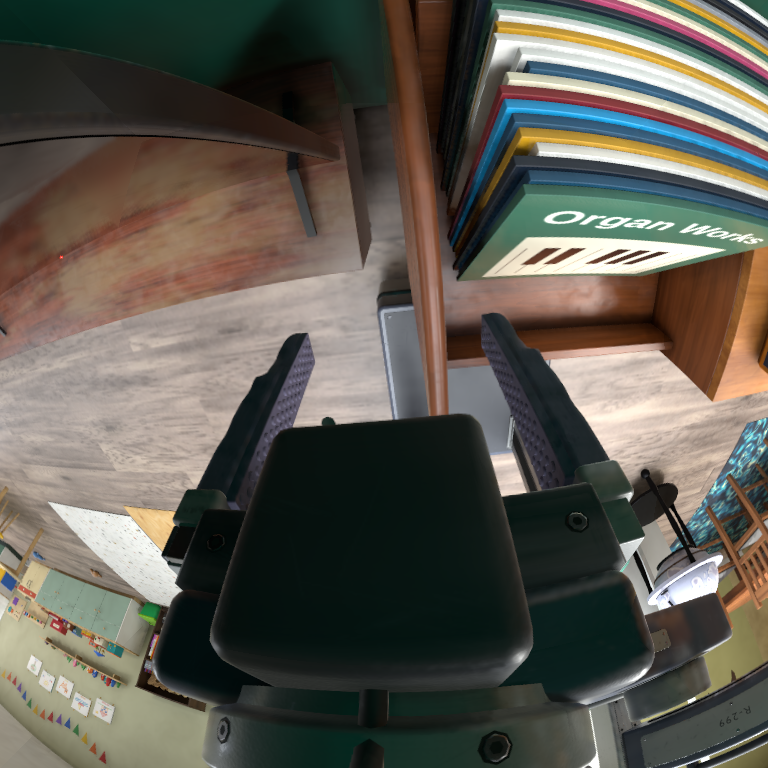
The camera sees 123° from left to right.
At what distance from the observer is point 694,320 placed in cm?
38.1

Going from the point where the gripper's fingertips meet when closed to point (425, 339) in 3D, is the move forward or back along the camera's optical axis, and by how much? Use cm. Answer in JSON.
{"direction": "forward", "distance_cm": 15.6}

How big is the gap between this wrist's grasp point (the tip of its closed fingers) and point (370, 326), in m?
1.041

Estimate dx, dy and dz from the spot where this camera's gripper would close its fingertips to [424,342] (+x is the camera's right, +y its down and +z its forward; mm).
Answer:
(33, -17, 167)

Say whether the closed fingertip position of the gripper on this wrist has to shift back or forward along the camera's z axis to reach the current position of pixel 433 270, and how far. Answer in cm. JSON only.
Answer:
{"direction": "forward", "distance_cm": 11.5}

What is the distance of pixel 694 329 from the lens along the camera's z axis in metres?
0.384

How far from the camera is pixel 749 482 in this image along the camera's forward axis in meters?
1.768

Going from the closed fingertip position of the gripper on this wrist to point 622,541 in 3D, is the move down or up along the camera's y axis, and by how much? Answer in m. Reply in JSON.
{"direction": "down", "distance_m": 0.054}

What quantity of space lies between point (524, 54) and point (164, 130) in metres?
0.178

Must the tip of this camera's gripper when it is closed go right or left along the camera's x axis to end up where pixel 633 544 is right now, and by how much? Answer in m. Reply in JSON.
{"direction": "right", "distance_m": 0.048}

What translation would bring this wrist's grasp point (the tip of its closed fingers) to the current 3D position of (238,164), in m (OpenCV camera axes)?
(-0.118, -0.149, 0.059)

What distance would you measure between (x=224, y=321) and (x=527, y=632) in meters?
1.322

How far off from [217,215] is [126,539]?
287.1 centimetres

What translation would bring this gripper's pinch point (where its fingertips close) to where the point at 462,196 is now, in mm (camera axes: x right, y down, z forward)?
(68, -154, 131)

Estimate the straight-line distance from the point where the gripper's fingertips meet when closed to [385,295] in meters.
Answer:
0.820

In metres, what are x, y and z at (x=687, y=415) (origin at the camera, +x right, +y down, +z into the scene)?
(1.575, 0.163, 1.387)

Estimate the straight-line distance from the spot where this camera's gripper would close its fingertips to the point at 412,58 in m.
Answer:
0.221

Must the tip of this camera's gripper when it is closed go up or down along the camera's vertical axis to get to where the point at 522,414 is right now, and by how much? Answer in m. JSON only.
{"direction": "down", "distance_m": 0.031}

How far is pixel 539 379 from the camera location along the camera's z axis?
108 mm

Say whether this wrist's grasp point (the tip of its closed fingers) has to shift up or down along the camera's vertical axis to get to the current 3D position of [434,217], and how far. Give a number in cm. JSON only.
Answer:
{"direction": "up", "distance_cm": 11.0}
